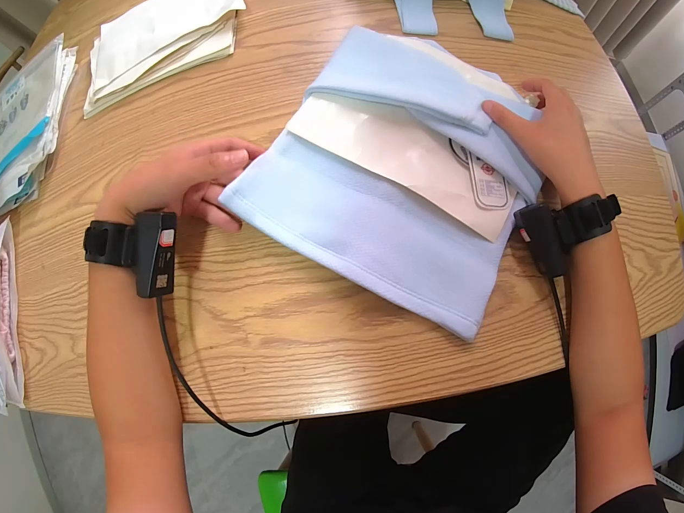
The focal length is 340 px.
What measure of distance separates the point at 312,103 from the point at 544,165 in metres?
0.234

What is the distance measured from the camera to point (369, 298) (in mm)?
298

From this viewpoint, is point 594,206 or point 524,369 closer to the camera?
point 594,206

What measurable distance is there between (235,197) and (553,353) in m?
0.345

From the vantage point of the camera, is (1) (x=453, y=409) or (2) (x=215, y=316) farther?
(1) (x=453, y=409)

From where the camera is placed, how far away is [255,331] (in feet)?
0.977

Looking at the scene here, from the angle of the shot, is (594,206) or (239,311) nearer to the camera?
(594,206)

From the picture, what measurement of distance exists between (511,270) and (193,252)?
0.314 m

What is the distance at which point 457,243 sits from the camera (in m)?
0.292

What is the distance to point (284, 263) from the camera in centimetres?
30.8

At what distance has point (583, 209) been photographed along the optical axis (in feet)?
0.774

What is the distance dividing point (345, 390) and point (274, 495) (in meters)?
0.469

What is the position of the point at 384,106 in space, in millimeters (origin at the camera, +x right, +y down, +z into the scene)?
(42, -153, 317)

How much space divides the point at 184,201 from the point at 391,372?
0.831 ft

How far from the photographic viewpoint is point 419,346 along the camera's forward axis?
29.0 centimetres

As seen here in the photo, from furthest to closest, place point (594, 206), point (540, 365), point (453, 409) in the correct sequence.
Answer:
point (453, 409)
point (540, 365)
point (594, 206)

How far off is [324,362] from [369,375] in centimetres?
4.2

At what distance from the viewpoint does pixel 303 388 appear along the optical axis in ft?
0.945

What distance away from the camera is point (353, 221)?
0.965ft

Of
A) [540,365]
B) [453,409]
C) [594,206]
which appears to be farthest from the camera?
[453,409]

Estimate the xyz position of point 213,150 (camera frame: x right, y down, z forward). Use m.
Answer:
(-0.119, -0.102, 0.288)

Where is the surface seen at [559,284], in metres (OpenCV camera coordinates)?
(0.224, 0.024, 0.292)

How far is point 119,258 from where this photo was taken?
23.4 cm
